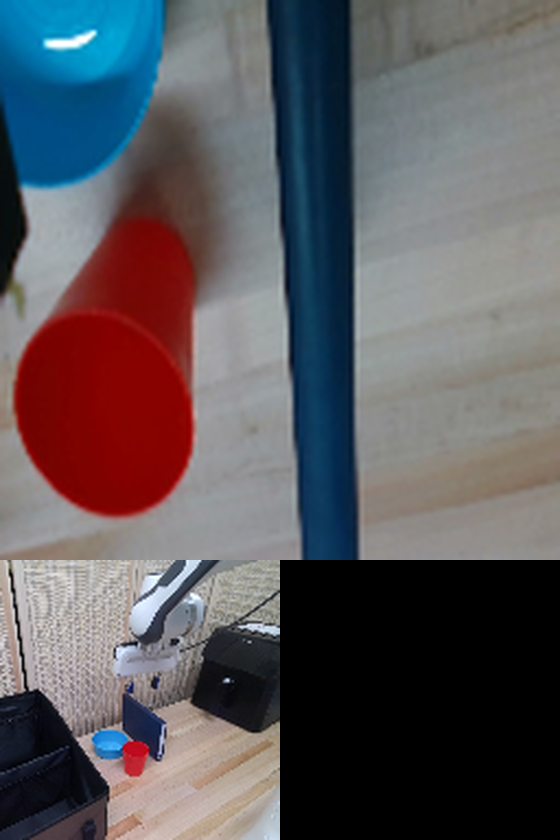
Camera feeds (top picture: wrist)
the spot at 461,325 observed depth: 29.2 cm
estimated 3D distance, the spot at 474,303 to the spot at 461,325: 1.1 cm
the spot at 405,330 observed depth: 29.4 cm
